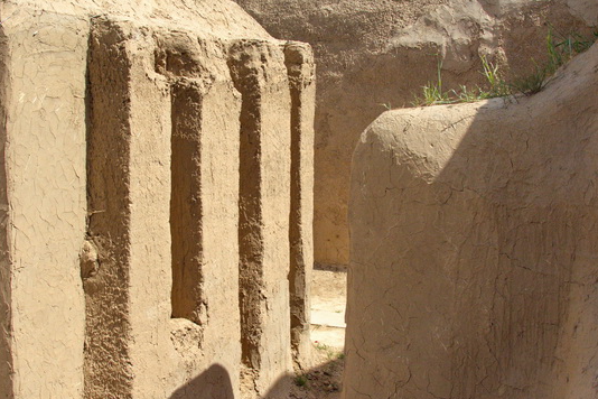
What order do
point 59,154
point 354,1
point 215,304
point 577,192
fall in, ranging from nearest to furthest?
1. point 577,192
2. point 59,154
3. point 215,304
4. point 354,1

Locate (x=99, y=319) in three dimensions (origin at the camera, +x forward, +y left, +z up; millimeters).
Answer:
(3850, 937, -564)

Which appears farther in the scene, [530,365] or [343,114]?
[343,114]

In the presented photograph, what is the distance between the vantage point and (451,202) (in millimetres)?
3245

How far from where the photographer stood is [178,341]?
13.9 ft

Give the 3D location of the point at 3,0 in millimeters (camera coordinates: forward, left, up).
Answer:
(3364, 1200, 808)

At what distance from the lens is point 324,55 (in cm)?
842

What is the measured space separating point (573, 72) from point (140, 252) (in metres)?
2.07

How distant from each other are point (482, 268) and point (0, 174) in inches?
77.5

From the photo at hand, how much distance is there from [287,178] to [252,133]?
0.49 m

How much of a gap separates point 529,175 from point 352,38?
17.7 ft

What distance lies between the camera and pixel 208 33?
4668 millimetres

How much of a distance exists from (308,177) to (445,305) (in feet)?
8.19

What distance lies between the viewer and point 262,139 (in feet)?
16.1

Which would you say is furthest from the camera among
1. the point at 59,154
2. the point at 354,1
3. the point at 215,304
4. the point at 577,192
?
the point at 354,1

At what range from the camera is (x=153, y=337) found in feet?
13.2

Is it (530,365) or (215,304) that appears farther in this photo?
(215,304)

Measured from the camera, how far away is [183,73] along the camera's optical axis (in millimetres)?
4273

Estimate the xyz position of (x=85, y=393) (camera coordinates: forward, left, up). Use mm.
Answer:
(3882, 1011, -920)

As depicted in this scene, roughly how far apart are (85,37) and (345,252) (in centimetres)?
506

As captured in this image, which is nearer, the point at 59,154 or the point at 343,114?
the point at 59,154

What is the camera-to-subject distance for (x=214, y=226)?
448 cm

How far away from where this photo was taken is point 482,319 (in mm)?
3195
